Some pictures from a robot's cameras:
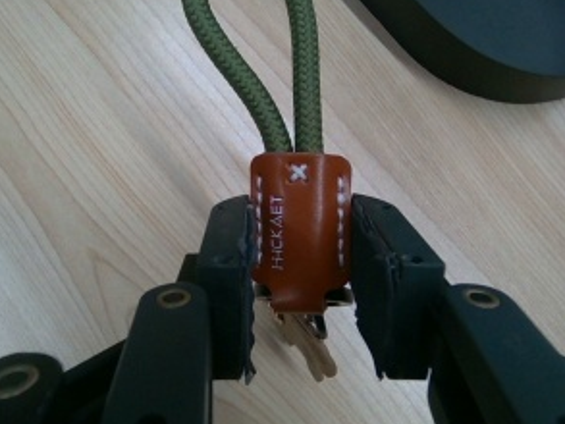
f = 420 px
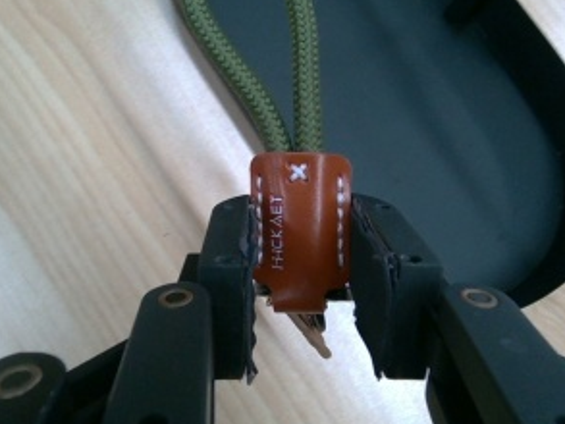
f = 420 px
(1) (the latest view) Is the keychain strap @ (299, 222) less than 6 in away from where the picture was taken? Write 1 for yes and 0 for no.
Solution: 1
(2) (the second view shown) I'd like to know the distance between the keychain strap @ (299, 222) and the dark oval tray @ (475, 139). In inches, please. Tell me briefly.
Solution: About 7.4 in.
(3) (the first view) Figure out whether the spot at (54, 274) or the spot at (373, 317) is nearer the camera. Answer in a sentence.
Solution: The spot at (373, 317) is closer to the camera.
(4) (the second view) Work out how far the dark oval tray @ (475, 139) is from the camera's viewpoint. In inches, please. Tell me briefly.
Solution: Around 9.6 in.
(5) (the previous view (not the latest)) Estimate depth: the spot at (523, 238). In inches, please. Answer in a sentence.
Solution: It's about 8.1 in away.
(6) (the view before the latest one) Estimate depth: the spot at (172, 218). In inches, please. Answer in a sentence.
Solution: It's roughly 7.6 in from the lens.
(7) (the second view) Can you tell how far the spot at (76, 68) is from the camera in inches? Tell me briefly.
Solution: 8.6 in from the camera.
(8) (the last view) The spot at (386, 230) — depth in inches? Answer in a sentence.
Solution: It's about 3.4 in away.
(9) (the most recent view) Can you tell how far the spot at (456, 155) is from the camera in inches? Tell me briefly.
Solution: 9.5 in or so.
